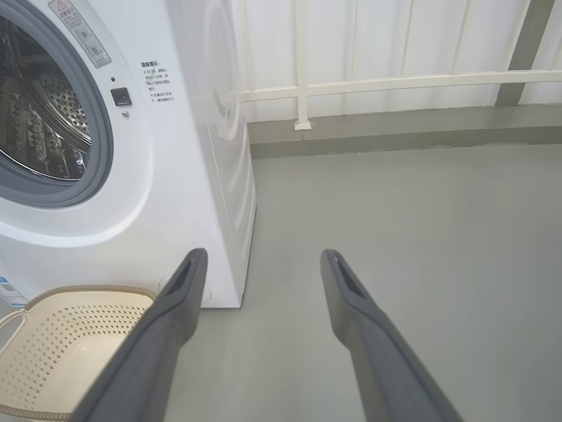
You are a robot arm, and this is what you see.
Is point column 398, row 137 out past 77 inches from the camera?
=> no
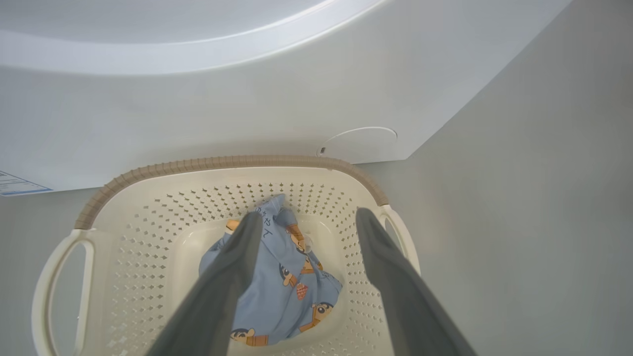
Is the basket located at column 222, row 162 out past 17 inches from the camera?
=> no
